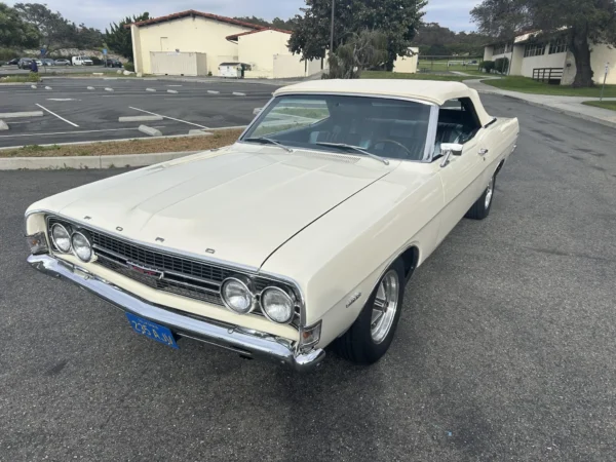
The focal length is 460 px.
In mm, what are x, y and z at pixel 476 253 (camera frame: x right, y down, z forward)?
(1647, 215, 4516)

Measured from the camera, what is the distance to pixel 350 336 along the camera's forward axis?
251 cm

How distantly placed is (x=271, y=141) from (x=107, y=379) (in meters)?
2.20

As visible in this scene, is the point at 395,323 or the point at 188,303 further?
the point at 395,323

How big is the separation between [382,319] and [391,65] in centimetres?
4026

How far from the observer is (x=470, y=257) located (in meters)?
4.42

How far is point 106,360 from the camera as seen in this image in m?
2.83

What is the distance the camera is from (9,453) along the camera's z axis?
215cm

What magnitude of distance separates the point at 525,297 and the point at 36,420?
3387mm

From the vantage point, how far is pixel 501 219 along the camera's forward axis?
552cm

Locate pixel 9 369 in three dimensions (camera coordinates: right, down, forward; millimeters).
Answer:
(-1758, 814, 2729)

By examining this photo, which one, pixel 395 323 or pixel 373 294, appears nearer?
pixel 373 294

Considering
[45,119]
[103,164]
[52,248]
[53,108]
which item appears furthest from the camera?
[53,108]

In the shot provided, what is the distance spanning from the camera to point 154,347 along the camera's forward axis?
9.80 ft

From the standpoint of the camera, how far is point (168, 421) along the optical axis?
7.75ft

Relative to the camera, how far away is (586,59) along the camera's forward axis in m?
30.8

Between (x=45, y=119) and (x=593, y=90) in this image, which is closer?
(x=45, y=119)

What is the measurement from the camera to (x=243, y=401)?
2516 mm

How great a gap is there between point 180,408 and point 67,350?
97 cm

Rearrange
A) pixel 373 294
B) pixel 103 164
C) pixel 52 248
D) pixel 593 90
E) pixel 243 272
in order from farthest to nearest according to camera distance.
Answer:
pixel 593 90 → pixel 103 164 → pixel 52 248 → pixel 373 294 → pixel 243 272

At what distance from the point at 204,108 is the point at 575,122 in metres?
12.5

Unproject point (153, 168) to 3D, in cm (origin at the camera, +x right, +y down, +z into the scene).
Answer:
(-114, -46, 340)

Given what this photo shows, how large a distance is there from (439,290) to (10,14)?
229ft
